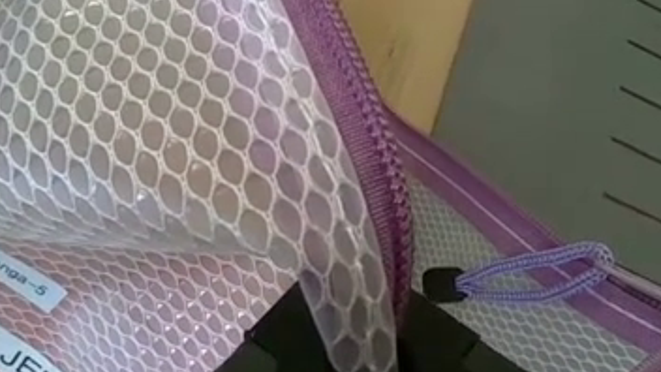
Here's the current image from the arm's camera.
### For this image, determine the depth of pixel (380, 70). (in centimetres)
around 29.0 cm

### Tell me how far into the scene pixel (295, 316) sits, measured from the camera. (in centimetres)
around 8.1 cm

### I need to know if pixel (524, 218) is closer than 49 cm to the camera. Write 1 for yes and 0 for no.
1

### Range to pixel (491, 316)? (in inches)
around 10.2 in

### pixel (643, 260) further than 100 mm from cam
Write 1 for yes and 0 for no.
1

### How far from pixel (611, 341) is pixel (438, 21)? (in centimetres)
around 16.9 cm

